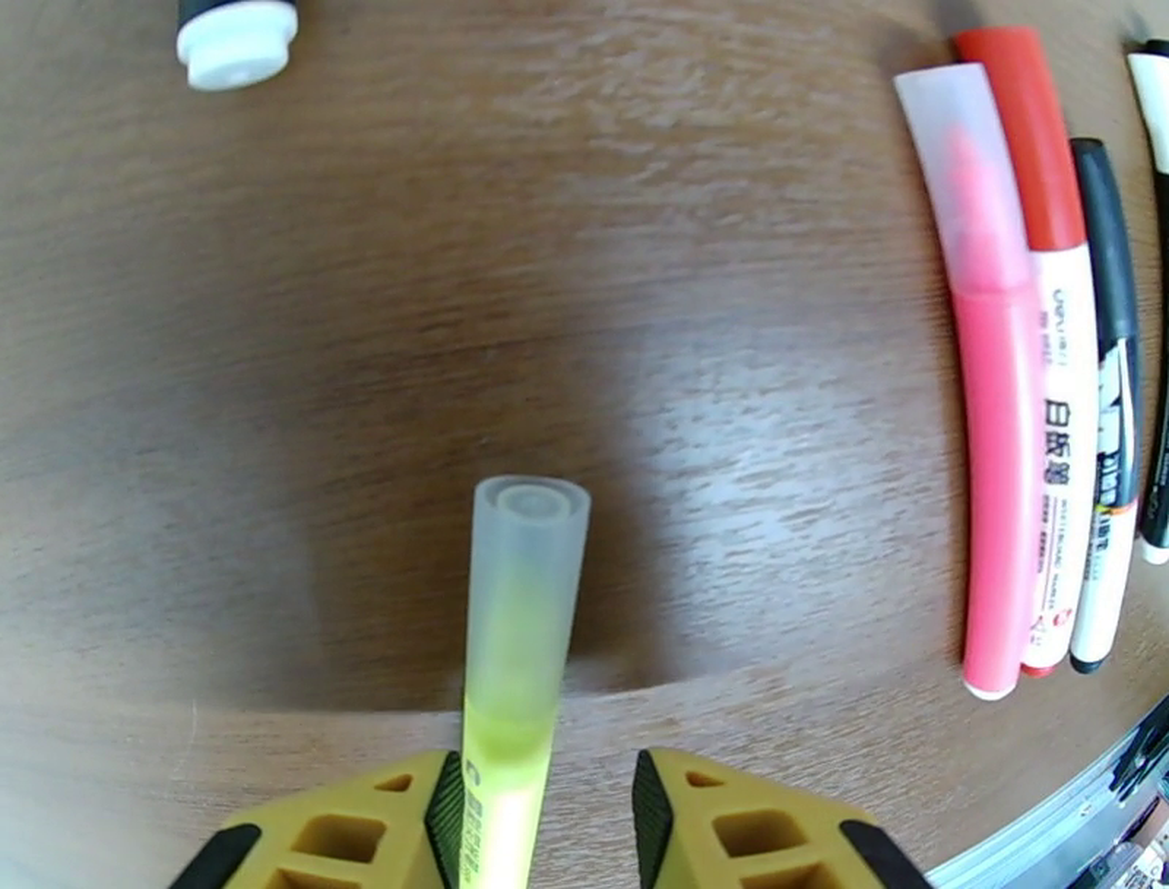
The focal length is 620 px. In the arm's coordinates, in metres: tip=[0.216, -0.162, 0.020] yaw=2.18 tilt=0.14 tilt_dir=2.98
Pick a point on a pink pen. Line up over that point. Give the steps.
Pink pen: pixel (992, 379)
Where the gripper would land: (562, 709)
Offset right in the picture ≈ 0.068 m
Offset up in the picture ≈ 0.062 m
Picture right, in the arm's axes = (cos(yaw), sin(yaw)) = (cos(2.18), sin(2.18)) = (-0.572, 0.820)
Picture up, in the arm's axes = (-sin(yaw), cos(yaw)) = (-0.820, -0.572)
Move = offset right × picture right + offset up × picture up = 0.068 × (-0.572, 0.820) + 0.062 × (-0.820, -0.572) = (-0.090, 0.020) m
Target = tip + move = (0.216, -0.162) + (-0.090, 0.020) = (0.126, -0.142) m
Length of the move = √((-0.090)² + 0.020²) = 0.092 m
Lined up to begin with (within 0.02 m)? 0.092 ≥ 0.02, so no
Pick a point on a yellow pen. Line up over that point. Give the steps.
Yellow pen: pixel (523, 613)
Where the gripper would land: (562, 709)
Offset right in the picture ≈ -0.006 m
Offset up in the picture ≈ 0.030 m
Picture right, in the arm's axes = (cos(yaw), sin(yaw)) = (cos(2.18), sin(2.18)) = (-0.572, 0.820)
Picture up, in the arm's axes = (-sin(yaw), cos(yaw)) = (-0.820, -0.572)
Move = offset right × picture right + offset up × picture up = -0.006 × (-0.572, 0.820) + 0.030 × (-0.820, -0.572) = (-0.021, -0.022) m
Target = tip + move = (0.216, -0.162) + (-0.021, -0.022) = (0.195, -0.184) m
Length of the move = √((-0.021)² + (-0.022)²) = 0.030 m
Lined up to begin with (within 0.02 m)? 0.030 ≥ 0.02, so no
